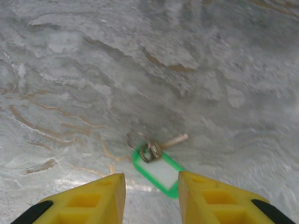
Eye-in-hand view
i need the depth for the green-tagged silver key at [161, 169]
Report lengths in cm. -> 13.0 centimeters
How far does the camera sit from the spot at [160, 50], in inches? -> 4.9 inches
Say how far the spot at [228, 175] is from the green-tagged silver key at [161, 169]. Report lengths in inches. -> 1.9 inches
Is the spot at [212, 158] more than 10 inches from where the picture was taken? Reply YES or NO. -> NO
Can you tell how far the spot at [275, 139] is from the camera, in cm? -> 12.7 centimeters
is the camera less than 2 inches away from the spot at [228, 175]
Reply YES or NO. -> NO
